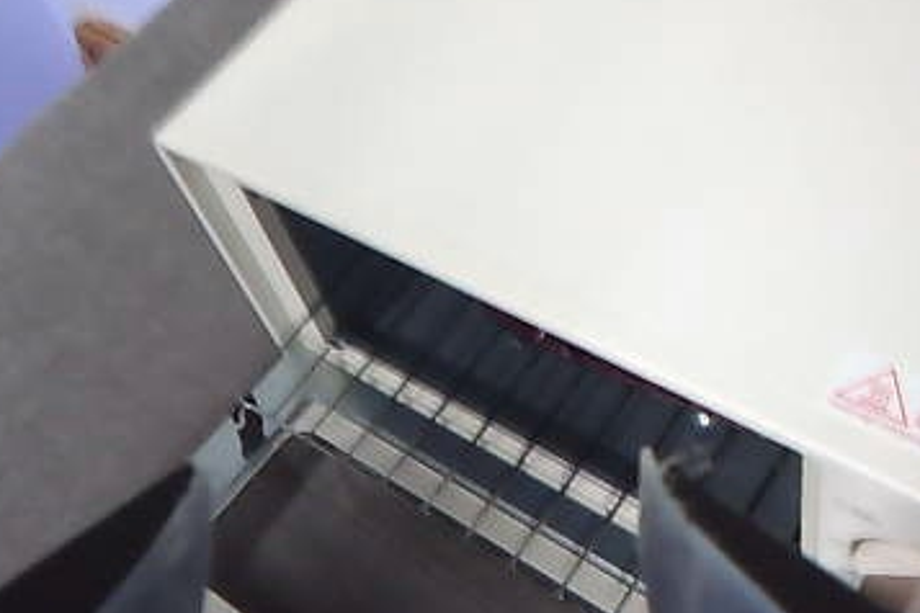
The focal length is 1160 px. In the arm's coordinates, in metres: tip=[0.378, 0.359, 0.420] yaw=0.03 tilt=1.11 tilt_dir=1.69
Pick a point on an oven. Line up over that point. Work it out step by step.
Oven: pixel (751, 197)
Spot straight below the gripper: below the image
Gap right in the image ~ 0.076 m
Gap up in the image ~ 0.203 m
Image right, in the arm's axes = (cos(yaw), sin(yaw)) = (cos(0.03), sin(0.03)) = (1.000, 0.030)
Image up, in the arm's axes = (-sin(yaw), cos(yaw)) = (-0.030, 1.000)
Move = gap right * image right + gap up * image up = 0.076 * (1.000, 0.030) + 0.203 * (-0.030, 1.000) = (0.070, 0.205) m
Goal = tip + move = (0.378, 0.359) + (0.070, 0.205) = (0.448, 0.564) m
Length of the move = sqrt(0.070**2 + 0.205**2) = 0.217 m
Lined up before moving (within 0.02 m)? 0.217 >= 0.02, so no
